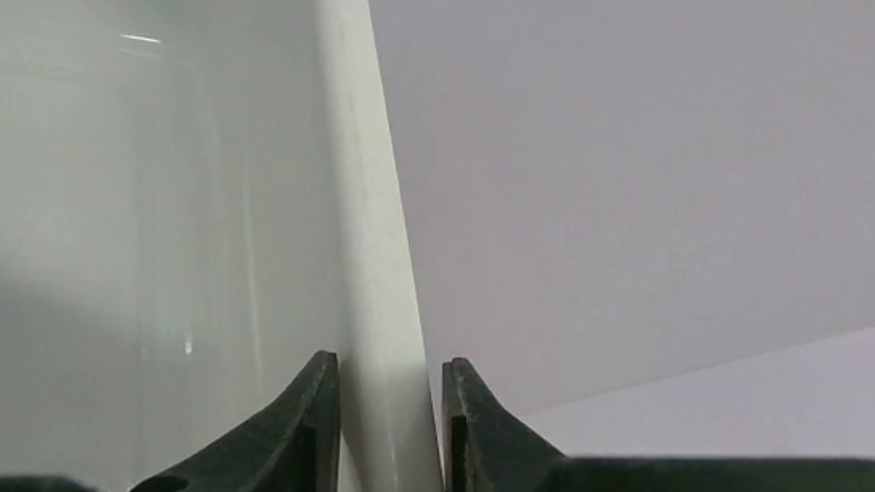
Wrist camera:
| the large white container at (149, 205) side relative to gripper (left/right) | Left. |
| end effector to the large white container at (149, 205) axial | 10.2 cm. |
